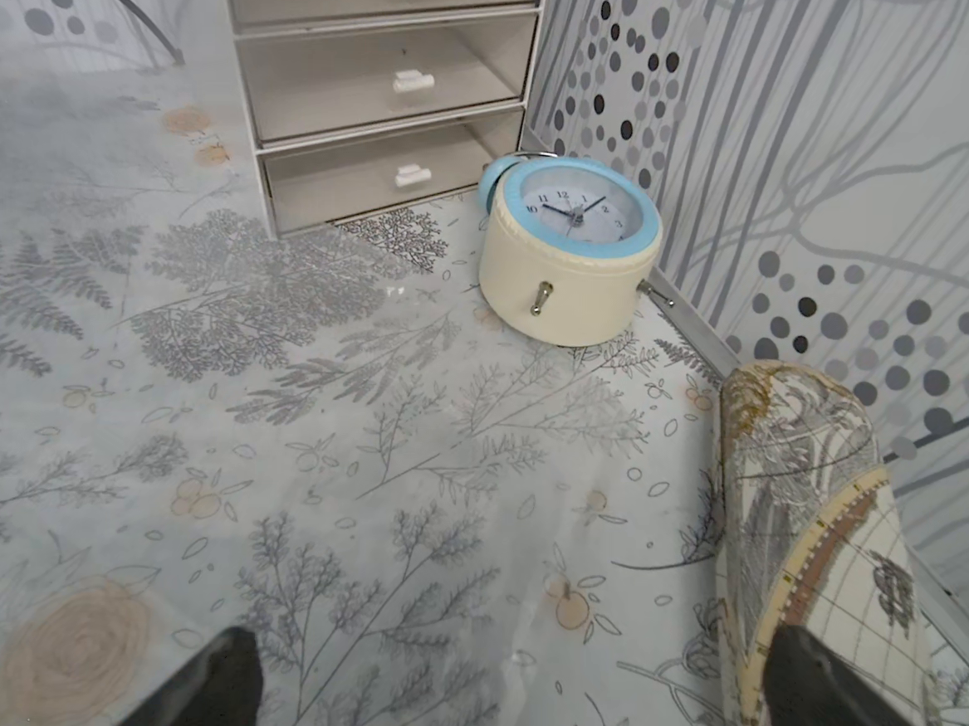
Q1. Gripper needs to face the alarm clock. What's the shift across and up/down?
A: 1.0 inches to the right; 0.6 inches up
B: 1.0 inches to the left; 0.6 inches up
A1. A

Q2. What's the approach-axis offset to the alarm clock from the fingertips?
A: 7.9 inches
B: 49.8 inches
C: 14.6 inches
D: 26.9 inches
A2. A

